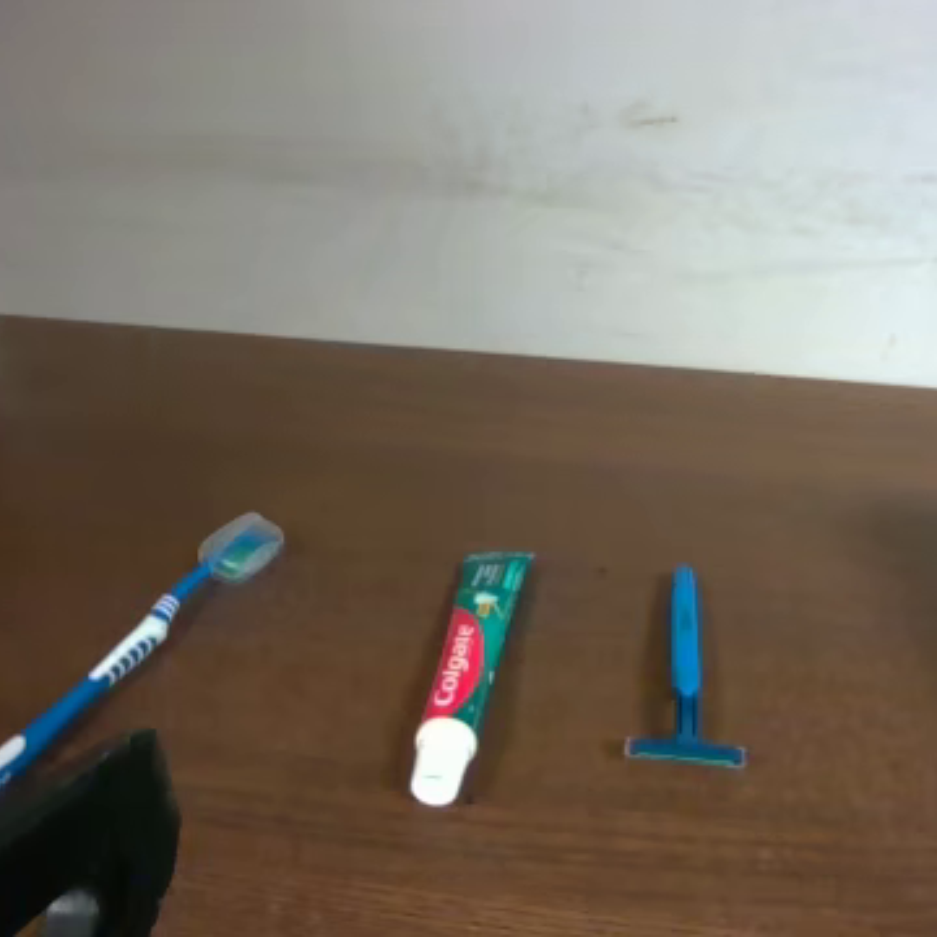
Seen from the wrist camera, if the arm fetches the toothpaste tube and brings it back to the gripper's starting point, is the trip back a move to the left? no
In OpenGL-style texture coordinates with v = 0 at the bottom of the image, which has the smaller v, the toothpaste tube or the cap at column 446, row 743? the cap
